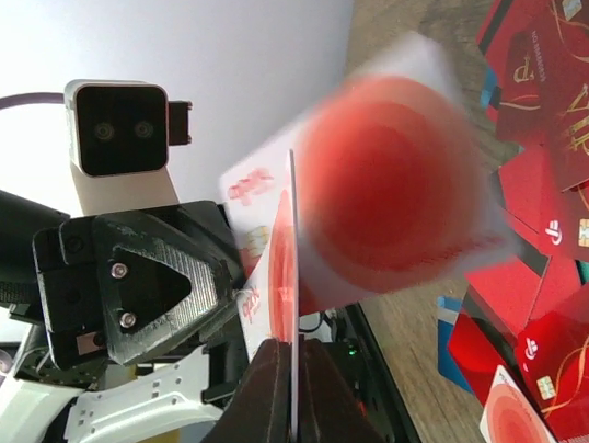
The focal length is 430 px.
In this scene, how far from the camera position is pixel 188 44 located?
22.35 inches

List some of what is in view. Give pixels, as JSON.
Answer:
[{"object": "white card", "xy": [284, 259]}]

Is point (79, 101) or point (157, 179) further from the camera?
point (157, 179)

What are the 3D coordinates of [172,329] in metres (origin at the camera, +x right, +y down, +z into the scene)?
(-0.046, 0.040, 0.160)

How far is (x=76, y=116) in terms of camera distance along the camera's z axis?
0.181m

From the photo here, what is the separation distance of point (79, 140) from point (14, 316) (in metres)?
0.146

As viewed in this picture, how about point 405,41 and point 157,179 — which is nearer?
point 157,179

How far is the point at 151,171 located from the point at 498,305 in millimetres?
197

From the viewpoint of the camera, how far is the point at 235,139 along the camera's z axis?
63.8 centimetres

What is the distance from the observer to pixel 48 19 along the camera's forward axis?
527 mm

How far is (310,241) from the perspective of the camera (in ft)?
0.404

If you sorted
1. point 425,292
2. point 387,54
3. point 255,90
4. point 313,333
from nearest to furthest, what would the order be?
1. point 425,292
2. point 387,54
3. point 313,333
4. point 255,90

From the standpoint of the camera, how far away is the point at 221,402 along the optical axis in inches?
15.29

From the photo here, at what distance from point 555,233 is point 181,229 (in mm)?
168

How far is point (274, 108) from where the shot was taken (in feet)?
2.044

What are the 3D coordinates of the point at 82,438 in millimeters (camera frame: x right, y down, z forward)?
(-217, 222, 435)

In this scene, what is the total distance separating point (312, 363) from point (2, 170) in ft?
2.160

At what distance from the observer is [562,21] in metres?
0.186
